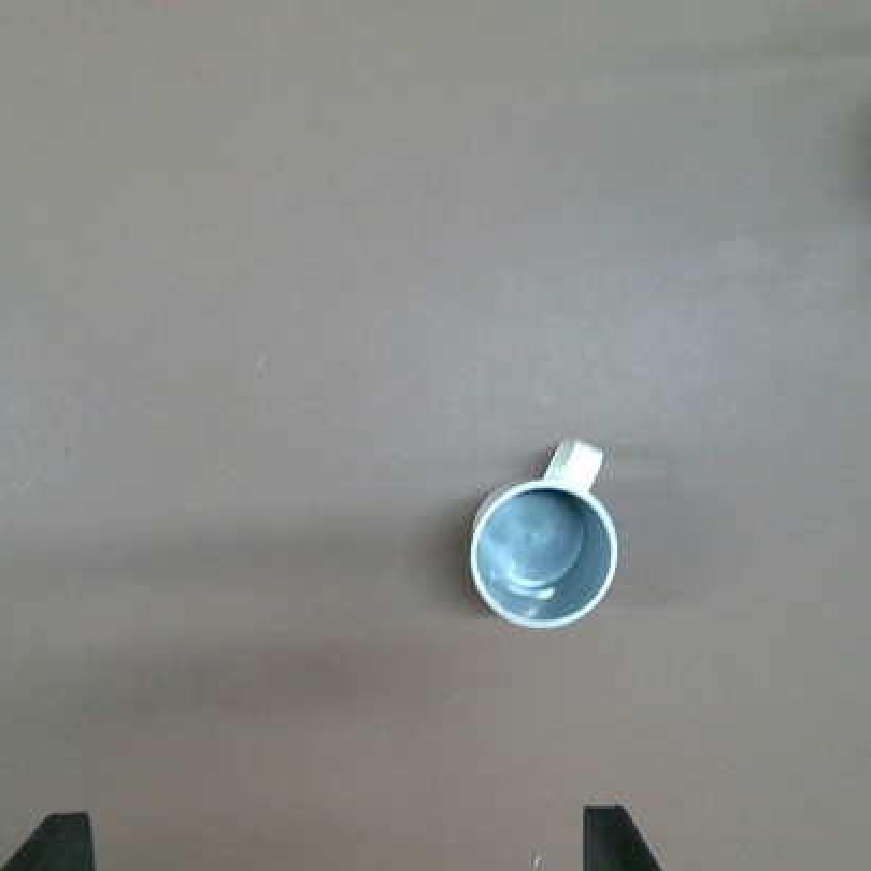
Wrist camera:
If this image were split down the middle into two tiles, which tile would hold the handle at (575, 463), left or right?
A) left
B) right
B

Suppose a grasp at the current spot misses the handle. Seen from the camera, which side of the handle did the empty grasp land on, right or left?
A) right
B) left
B

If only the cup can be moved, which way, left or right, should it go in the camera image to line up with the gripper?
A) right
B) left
B

